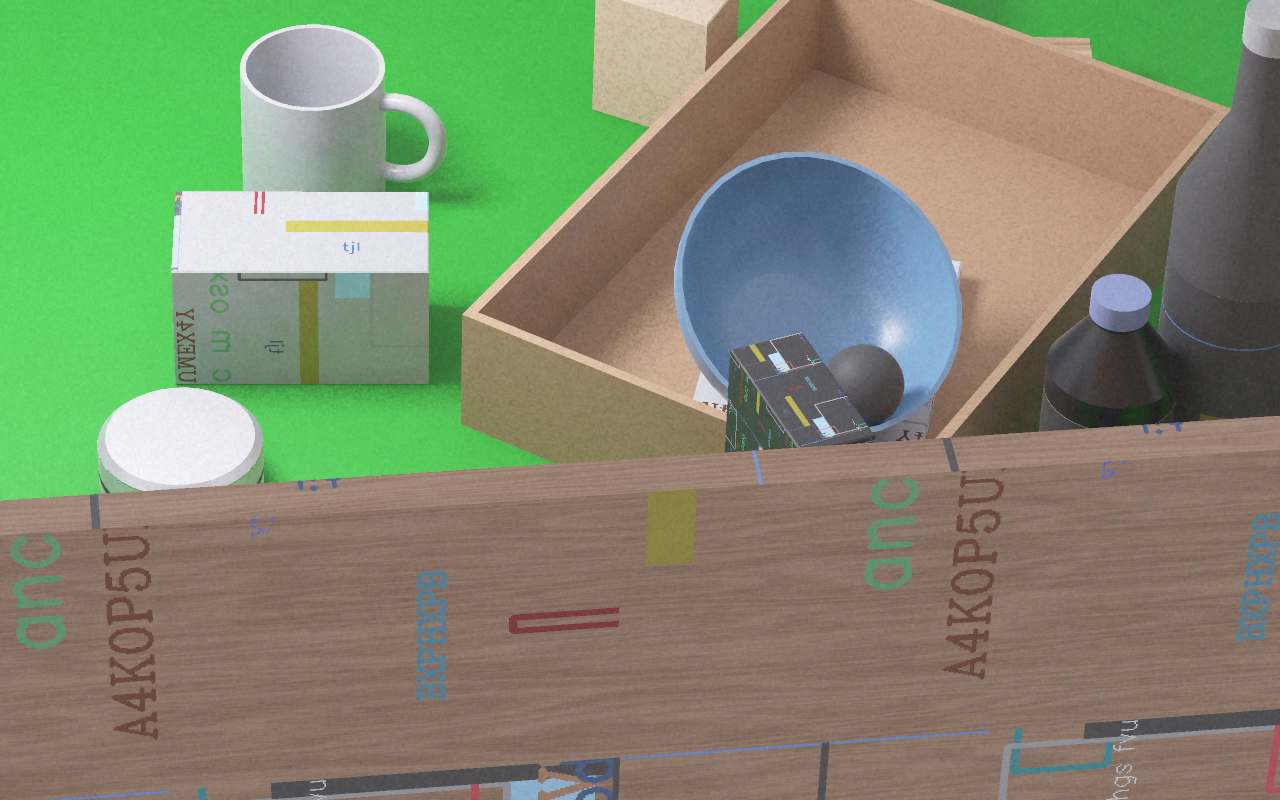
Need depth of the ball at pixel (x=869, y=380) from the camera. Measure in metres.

2.59 m

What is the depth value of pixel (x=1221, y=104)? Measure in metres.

2.89 m

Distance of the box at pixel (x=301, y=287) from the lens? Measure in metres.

2.63 m

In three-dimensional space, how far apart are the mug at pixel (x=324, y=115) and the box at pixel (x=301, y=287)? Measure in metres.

0.13 m

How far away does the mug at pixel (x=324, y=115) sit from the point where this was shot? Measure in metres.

2.73 m

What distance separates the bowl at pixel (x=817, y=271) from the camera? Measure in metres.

2.68 m

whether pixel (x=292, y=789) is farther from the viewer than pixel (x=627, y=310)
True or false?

False

